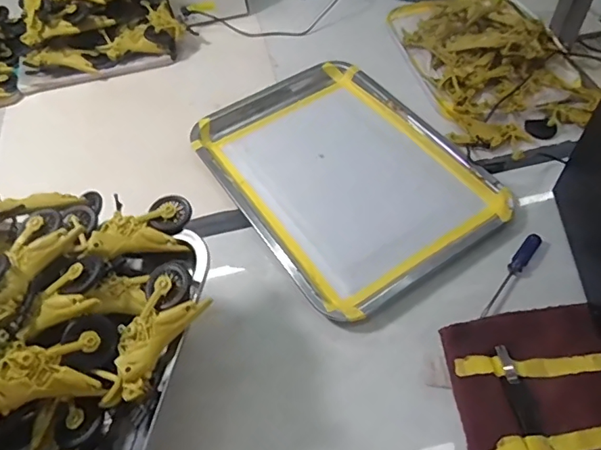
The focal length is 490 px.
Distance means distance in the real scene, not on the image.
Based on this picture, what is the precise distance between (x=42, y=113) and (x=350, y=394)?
59.1cm

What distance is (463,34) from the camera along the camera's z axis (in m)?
0.725

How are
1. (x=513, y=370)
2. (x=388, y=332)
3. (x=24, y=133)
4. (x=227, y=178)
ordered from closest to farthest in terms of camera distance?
(x=513, y=370), (x=388, y=332), (x=227, y=178), (x=24, y=133)

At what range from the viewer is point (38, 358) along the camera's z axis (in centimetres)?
34.3

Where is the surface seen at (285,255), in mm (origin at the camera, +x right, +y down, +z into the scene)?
(-16, 33, 524)

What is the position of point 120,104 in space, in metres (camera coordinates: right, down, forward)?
(-0.272, -0.183, 0.736)

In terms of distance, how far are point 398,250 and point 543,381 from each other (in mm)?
189

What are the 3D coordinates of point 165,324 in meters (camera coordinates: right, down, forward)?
(-0.100, 0.074, 0.361)

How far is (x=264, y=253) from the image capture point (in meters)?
0.534

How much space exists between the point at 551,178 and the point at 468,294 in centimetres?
19.0

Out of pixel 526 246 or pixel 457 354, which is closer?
pixel 457 354

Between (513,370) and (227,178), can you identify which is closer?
(513,370)

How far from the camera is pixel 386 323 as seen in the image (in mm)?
493

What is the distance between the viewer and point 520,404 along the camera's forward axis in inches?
16.70

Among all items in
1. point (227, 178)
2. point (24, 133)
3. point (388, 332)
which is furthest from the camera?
point (24, 133)

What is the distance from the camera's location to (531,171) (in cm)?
58.3

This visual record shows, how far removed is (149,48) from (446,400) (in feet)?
2.075

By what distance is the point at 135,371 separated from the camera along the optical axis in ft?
1.158

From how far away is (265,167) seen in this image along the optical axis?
2.012 ft

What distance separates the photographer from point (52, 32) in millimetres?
697

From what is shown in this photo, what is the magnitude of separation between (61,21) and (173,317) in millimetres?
547

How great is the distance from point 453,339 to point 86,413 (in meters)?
0.321

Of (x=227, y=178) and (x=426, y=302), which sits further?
(x=227, y=178)
